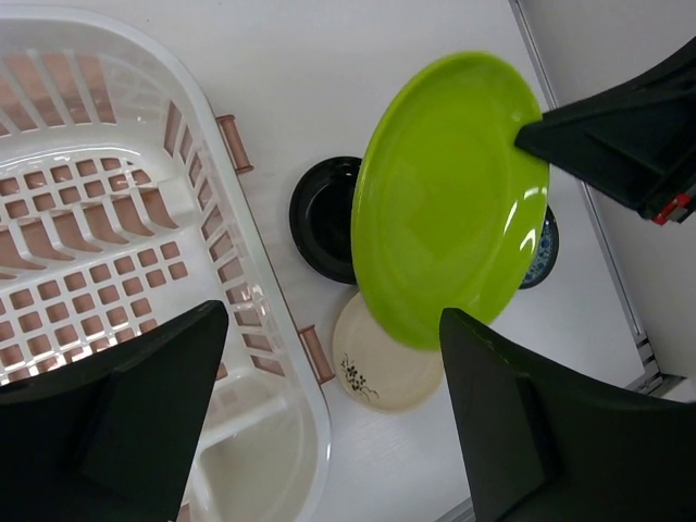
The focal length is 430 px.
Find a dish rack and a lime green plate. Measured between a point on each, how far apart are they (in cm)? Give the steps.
Dish rack: pixel (126, 223), depth ≈ 38.7 cm
Lime green plate: pixel (450, 200), depth ≈ 23.3 cm
Difference across the image ≈ 25.8 cm
Depth difference = 38.7 - 23.3 = 15.4 cm
Distance = √(difference across the image² + depth difference²) = √(25.8² + 15.4²) = 30.0 cm
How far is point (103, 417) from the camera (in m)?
0.077
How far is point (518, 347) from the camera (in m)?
0.102
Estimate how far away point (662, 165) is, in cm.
23.1
